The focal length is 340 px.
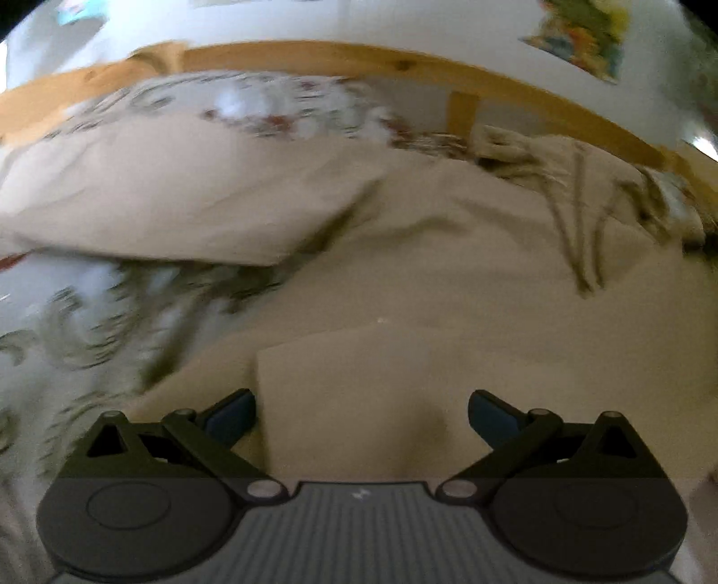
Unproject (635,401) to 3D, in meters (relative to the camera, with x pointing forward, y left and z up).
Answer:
(0.204, -0.231, -0.075)

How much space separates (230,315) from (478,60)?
0.58 metres

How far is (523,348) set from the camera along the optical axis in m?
0.23

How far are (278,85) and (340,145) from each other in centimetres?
13.2

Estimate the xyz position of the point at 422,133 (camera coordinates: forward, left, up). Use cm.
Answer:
(46.9, -9.5, 28.2)

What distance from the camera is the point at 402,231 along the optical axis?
0.923 ft

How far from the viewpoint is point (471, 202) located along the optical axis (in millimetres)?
335

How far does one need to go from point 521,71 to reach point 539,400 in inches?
22.90

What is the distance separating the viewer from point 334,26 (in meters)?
0.41

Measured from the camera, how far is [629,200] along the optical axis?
0.32m

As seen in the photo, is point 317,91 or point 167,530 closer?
point 167,530

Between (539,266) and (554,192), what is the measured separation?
12.0 cm

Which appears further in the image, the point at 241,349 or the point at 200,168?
the point at 200,168

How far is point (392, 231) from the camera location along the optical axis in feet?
0.91

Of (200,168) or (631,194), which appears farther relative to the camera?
(631,194)

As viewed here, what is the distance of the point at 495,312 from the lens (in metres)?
0.26

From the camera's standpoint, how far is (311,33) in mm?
419

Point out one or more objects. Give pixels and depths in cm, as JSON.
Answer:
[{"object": "wooden bed rail", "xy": [359, 56], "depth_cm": 41.0}, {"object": "floral bedsheet", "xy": [90, 306], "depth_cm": 15.8}, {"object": "large beige garment", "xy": [448, 279], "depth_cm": 26.8}]
